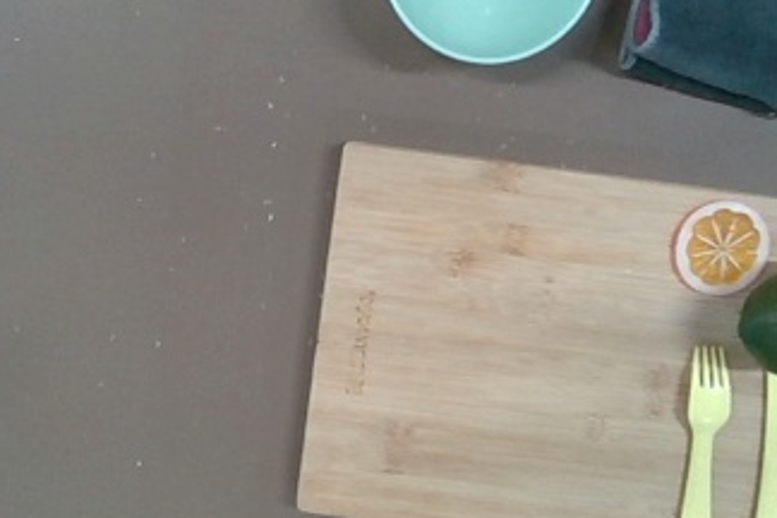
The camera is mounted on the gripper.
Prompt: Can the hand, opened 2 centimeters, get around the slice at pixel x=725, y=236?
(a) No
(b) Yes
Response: a

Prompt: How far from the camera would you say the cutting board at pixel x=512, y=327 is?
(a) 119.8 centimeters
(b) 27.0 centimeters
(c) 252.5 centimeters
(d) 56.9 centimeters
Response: d

